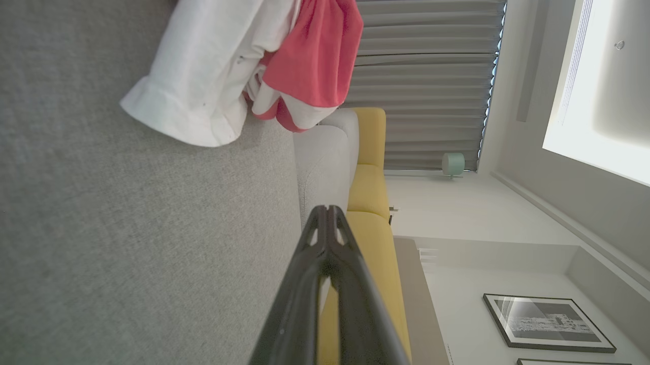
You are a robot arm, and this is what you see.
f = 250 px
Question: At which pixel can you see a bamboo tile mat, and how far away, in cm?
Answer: I don't see the bamboo tile mat anywhere in the frame.

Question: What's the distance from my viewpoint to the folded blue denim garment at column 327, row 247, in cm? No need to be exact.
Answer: I'd need a view that shows the folded blue denim garment, and this one doesn't.

